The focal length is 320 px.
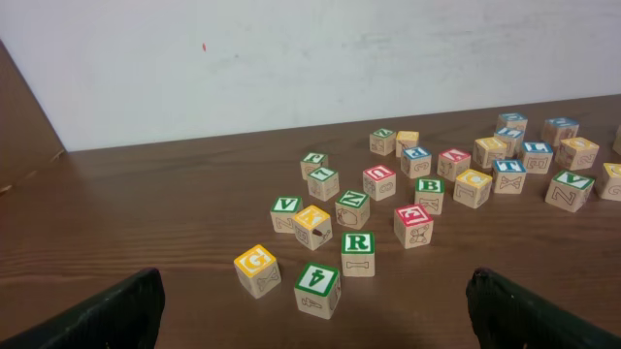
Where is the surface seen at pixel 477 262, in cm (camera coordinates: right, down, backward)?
(15.5, 8.2, -29.5)

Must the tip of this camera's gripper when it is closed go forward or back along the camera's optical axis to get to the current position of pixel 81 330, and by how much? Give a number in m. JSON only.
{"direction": "back", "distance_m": 0.030}

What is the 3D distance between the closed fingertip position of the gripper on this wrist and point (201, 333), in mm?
219

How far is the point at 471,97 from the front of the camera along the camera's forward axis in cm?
58.6

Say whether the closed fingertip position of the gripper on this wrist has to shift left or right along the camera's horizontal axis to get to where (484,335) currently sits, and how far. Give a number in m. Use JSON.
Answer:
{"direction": "right", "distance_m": 0.047}

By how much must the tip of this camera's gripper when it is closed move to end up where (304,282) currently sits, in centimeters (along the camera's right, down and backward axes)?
(-0.6, 5.6, -16.7)

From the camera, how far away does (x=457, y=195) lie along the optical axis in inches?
14.56

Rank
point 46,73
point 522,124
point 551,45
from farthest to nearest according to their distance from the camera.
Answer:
point 46,73 > point 551,45 > point 522,124

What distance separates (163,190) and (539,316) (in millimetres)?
494

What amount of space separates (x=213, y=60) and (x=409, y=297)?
1.617 ft

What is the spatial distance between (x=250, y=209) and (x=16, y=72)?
540 mm

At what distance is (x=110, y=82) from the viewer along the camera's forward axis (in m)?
0.579

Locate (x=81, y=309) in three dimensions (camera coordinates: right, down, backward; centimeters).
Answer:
(-5.1, 3.0, -6.9)

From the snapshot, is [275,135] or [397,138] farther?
[275,135]

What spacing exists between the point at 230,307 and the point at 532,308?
0.870 ft

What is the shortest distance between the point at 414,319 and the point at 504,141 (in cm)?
30.6

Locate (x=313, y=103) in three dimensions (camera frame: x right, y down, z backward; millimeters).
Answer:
(2, -135, -595)

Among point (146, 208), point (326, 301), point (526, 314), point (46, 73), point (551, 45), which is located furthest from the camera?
point (46, 73)

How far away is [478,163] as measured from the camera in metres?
0.431

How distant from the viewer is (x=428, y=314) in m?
0.257

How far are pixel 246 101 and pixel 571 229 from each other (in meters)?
0.515

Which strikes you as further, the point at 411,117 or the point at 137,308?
the point at 411,117

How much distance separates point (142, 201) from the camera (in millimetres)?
456

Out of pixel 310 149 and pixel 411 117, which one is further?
pixel 411 117

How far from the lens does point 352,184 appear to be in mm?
429

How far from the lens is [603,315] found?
0.239 meters

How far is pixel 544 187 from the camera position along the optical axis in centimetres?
37.5
